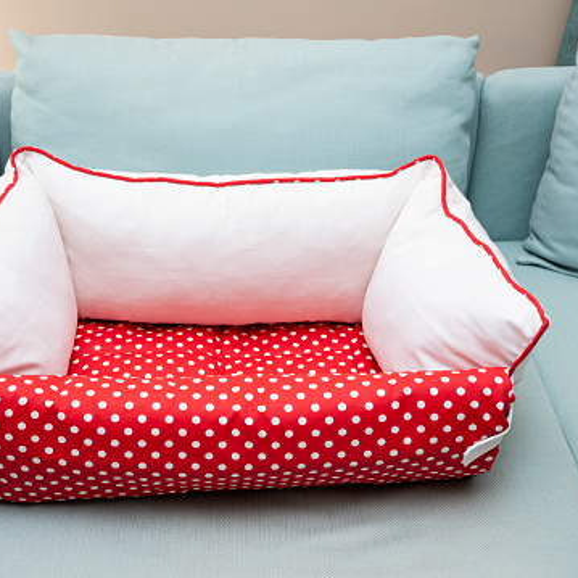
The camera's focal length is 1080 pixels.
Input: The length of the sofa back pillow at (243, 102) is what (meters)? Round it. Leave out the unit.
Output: 0.6
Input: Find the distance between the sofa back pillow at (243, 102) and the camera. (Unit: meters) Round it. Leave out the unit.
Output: 1.4
